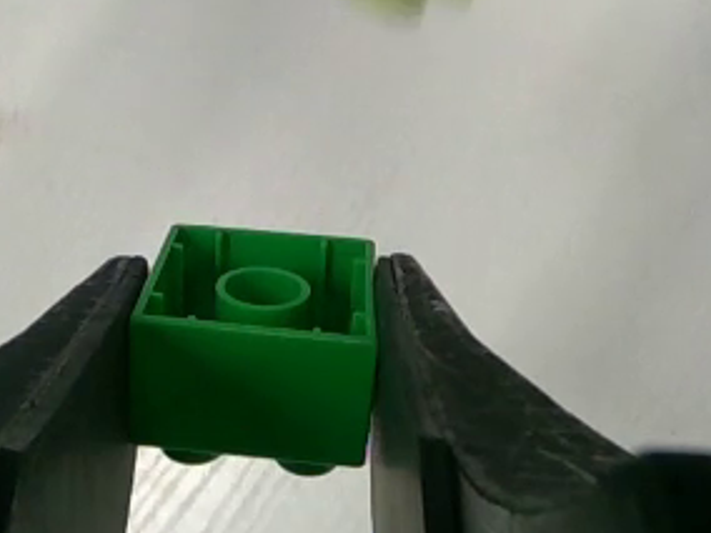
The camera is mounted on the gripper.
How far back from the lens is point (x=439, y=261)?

29.5 cm from the camera.

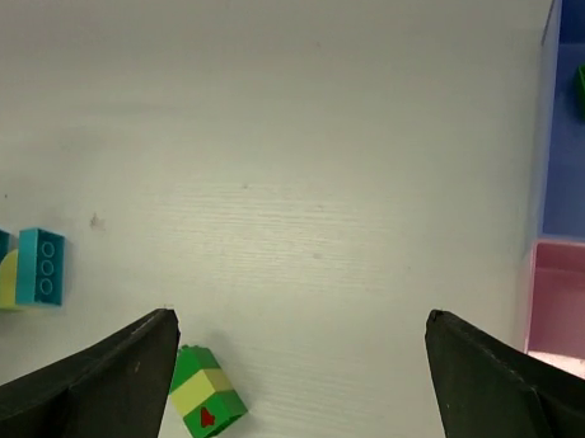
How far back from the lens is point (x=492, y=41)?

37.4 cm from the camera.

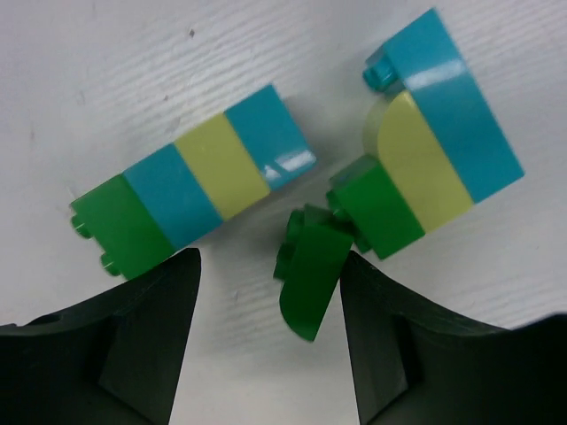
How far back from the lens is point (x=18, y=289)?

17.4 cm from the camera.

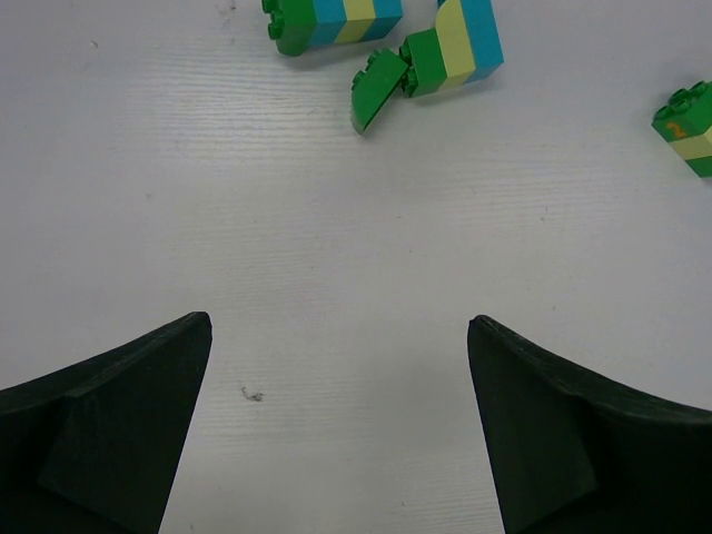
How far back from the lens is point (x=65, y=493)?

7.5 cm from the camera.

